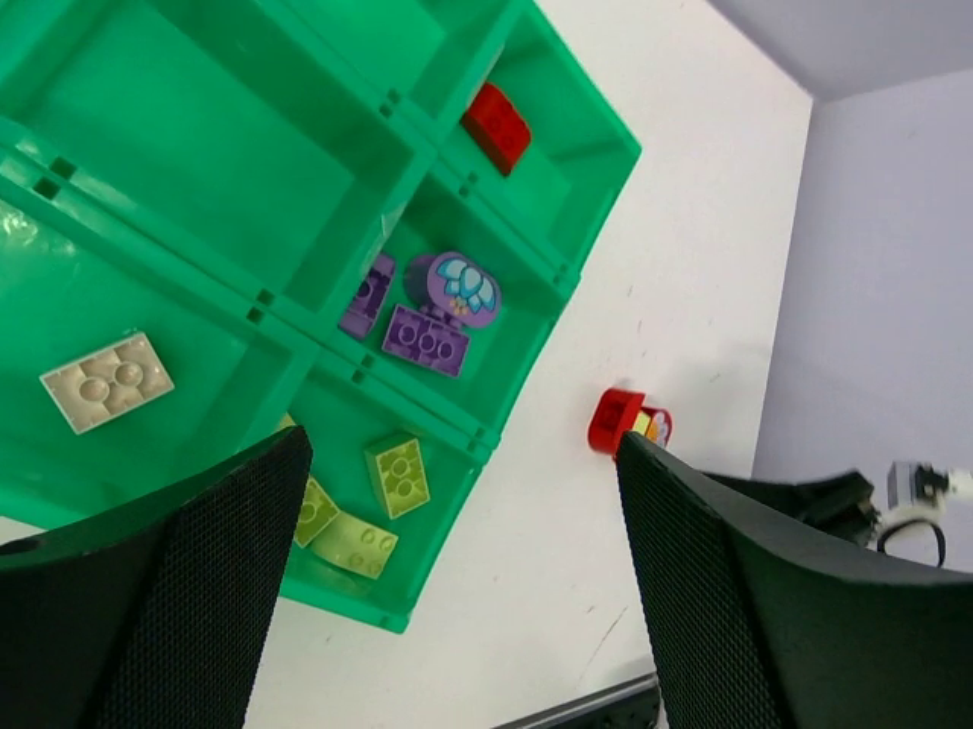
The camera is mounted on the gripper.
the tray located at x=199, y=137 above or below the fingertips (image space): above
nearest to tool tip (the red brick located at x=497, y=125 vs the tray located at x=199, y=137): tray
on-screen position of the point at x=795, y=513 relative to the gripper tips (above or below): below
